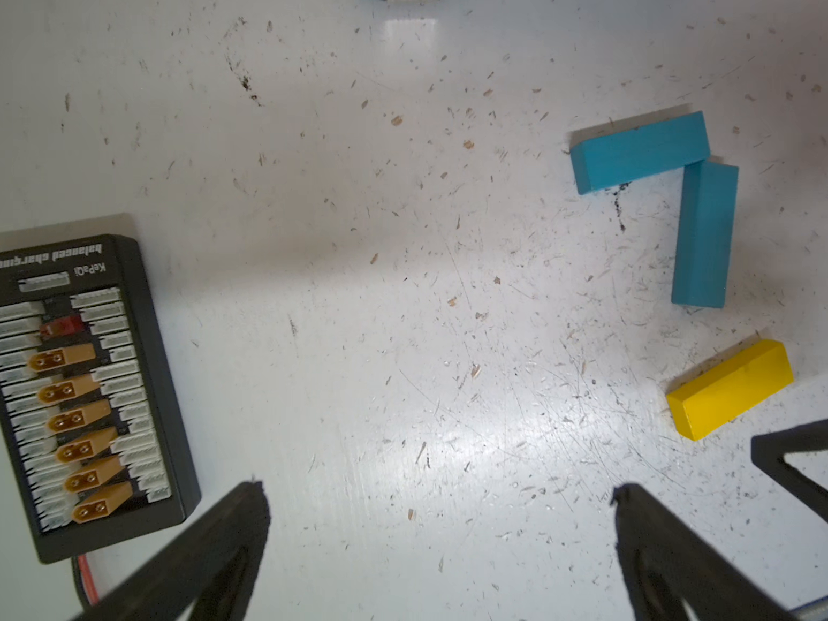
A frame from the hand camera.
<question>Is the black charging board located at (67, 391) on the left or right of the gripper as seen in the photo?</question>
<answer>left</answer>
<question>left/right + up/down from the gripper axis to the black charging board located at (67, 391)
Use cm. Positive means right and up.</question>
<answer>(-17.6, -2.5)</answer>
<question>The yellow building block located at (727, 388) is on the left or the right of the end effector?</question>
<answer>right</answer>
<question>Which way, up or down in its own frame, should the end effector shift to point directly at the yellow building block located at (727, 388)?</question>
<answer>down</answer>
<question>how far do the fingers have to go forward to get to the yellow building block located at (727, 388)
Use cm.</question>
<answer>13.6</answer>
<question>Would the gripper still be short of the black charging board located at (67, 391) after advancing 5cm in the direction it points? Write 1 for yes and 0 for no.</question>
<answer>1</answer>
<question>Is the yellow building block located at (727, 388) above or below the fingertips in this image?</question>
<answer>above</answer>
